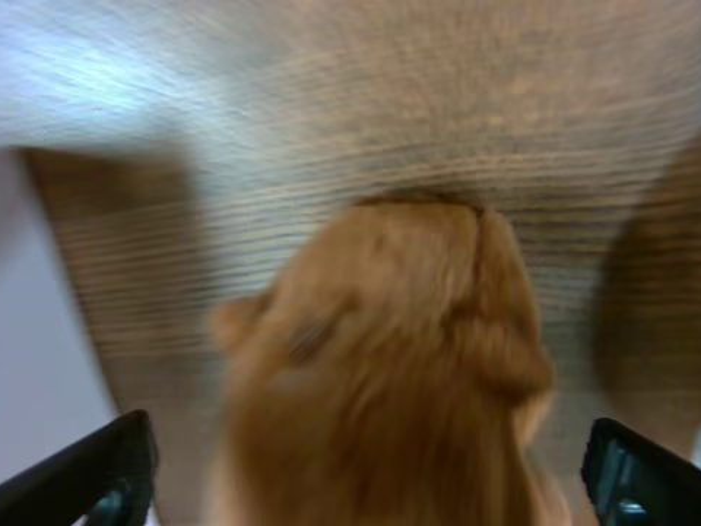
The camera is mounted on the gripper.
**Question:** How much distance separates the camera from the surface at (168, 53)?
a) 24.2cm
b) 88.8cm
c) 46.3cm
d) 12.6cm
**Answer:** d

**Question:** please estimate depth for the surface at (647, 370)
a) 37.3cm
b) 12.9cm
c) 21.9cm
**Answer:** b

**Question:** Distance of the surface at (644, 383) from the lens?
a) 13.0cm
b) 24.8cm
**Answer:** a

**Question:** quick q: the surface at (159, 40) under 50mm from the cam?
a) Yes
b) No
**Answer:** b

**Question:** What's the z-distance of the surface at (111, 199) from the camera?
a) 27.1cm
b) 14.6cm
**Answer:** b

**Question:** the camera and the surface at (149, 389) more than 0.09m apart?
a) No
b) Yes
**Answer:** b

